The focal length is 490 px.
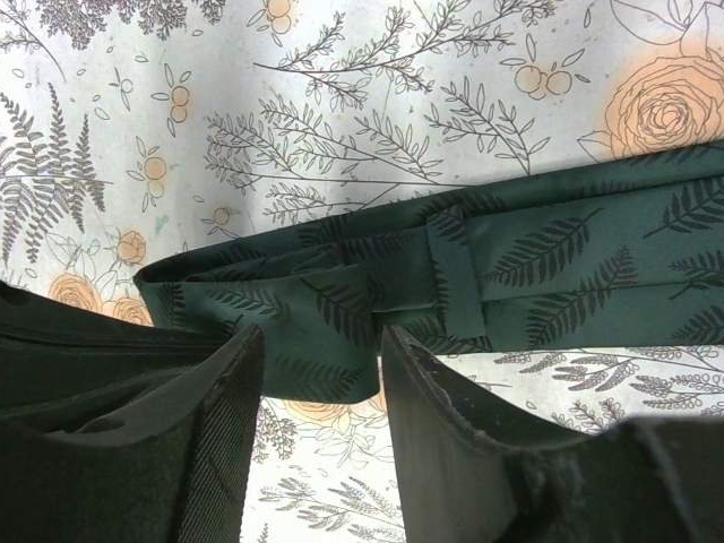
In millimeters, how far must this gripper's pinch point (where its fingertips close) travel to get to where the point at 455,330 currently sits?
65

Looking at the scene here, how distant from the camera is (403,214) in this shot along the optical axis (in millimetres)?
199

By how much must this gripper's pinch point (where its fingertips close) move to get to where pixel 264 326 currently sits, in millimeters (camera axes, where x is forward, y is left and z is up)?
(20, 22, 1)

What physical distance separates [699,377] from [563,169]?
89 millimetres

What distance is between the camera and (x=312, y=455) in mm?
234

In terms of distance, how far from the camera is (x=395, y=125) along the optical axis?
0.197 metres

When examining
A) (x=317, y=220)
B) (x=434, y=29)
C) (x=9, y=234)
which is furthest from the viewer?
(x=9, y=234)

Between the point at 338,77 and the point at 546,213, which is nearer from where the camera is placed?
the point at 546,213

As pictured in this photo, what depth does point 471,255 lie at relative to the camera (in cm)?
18.6

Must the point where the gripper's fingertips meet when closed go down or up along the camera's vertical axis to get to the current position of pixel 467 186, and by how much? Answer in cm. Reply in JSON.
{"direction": "up", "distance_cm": 5.3}

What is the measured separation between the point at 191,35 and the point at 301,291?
0.138 meters

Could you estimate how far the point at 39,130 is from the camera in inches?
9.79

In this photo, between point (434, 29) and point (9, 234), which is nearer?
point (434, 29)

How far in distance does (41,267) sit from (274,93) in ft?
0.567

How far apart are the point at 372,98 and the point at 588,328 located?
12.1 centimetres

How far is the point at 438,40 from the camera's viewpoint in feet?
0.615

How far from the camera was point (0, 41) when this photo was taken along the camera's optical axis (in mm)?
246

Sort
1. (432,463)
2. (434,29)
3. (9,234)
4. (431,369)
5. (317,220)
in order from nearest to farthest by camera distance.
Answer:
(432,463) → (431,369) → (434,29) → (317,220) → (9,234)

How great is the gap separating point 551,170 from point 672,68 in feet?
0.156

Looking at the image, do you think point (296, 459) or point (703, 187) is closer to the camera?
point (703, 187)

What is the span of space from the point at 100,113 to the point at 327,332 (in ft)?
0.564

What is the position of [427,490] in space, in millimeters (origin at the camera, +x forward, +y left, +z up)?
(78, -10, -35)

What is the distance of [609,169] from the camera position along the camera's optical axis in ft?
0.576

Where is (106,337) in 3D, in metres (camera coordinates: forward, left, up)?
(0.142, 0.077, -0.020)

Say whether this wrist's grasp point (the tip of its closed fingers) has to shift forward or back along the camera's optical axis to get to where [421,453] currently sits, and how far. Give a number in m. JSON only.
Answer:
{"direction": "back", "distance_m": 0.065}

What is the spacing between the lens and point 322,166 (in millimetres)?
208

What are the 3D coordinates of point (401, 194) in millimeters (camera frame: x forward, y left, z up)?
(202, -15, 31)
